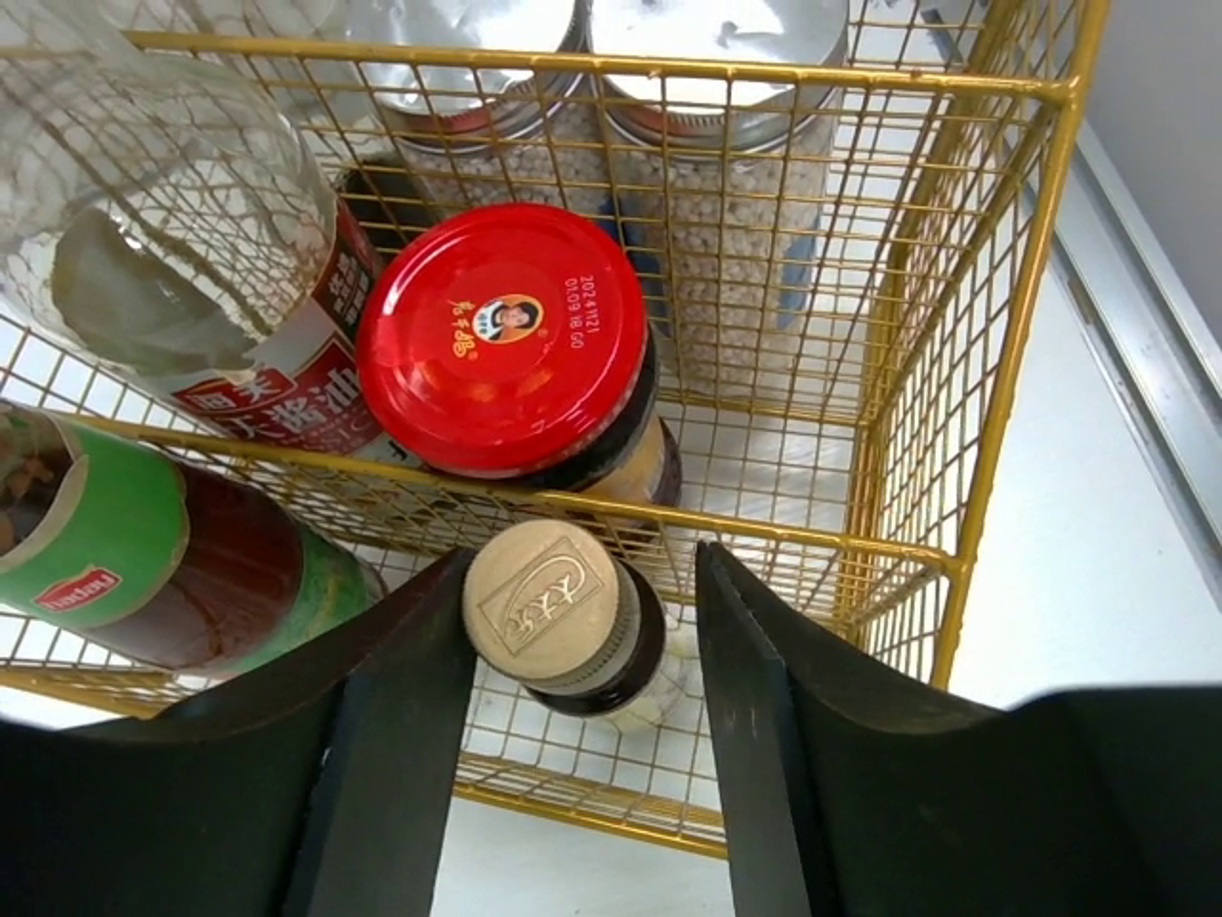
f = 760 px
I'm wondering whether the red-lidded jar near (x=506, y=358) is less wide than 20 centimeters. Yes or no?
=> yes
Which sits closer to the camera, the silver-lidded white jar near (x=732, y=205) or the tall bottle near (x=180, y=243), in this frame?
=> the tall bottle
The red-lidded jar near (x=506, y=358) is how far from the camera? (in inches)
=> 6.4 inches
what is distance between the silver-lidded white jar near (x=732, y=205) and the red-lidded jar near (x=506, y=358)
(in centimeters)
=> 7.0 centimeters
